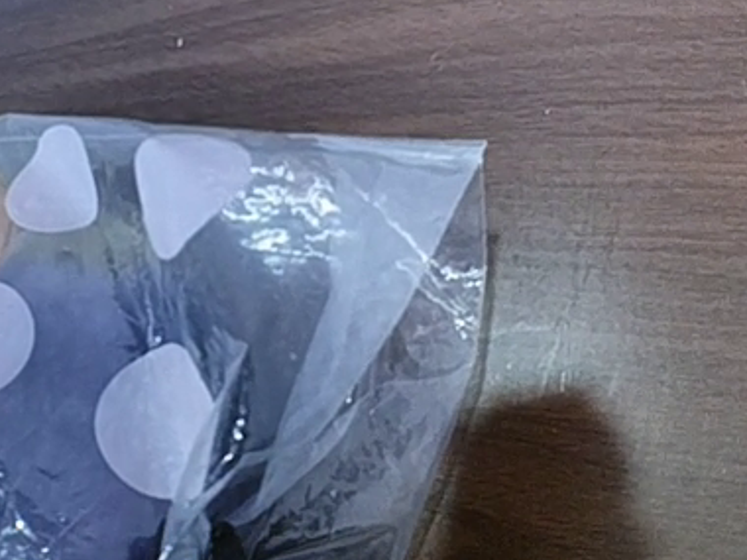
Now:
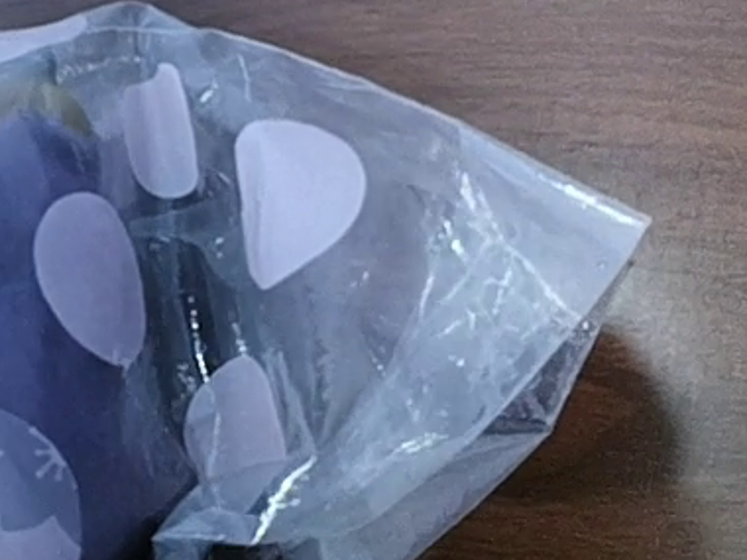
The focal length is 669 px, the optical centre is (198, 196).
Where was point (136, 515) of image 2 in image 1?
moved
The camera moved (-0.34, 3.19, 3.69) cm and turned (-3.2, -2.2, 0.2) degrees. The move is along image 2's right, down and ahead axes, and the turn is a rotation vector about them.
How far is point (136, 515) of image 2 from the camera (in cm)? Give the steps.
In image 1: it moved, so can't triangulate
Estimated depth ≈ 8.4 cm
